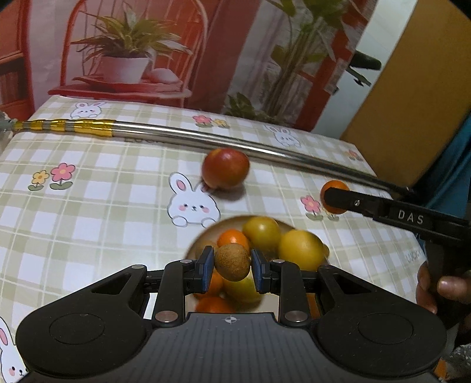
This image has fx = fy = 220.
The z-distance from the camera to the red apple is 11.6 in.
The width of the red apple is 2.6 in.
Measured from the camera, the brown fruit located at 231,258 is 5.5 in away.
